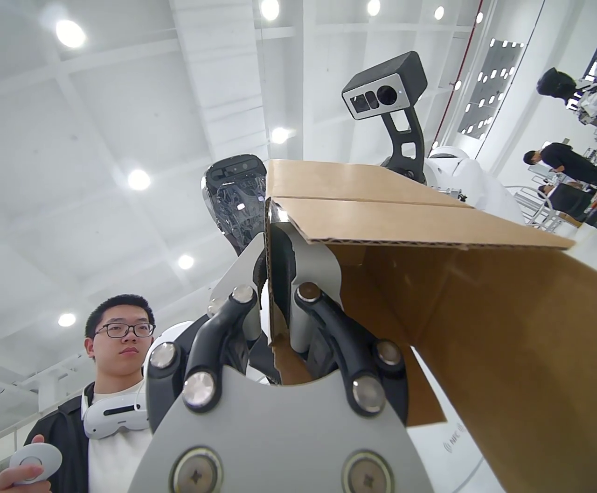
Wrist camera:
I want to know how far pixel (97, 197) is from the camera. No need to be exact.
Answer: 14 feet
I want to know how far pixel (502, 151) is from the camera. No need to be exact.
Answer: 19 feet
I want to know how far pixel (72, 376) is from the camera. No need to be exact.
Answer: 20 feet
